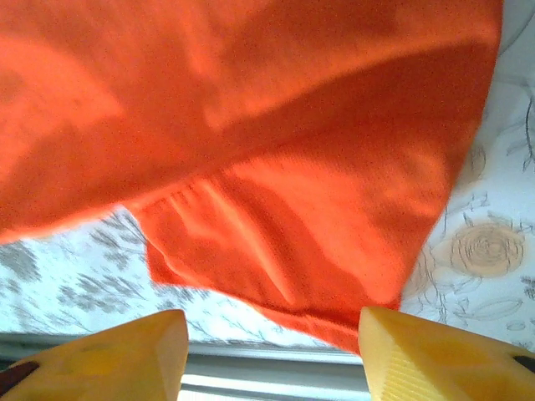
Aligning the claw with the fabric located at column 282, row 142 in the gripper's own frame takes 0.5 cm to the right and 3.3 cm up.
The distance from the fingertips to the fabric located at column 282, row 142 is 8.3 cm.
